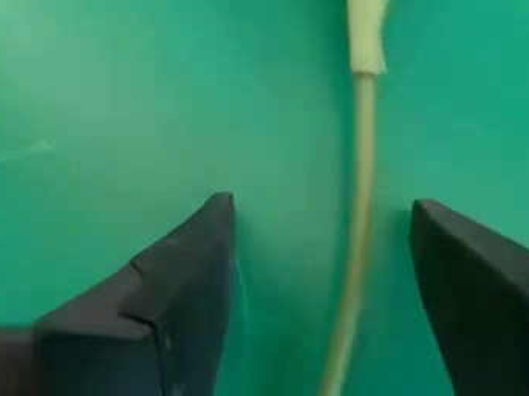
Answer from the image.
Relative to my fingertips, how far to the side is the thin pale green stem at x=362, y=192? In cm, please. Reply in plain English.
Something like 0.7 centimetres right.
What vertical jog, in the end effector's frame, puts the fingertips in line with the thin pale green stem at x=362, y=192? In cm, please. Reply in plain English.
Moving 0.9 centimetres up aligns it.
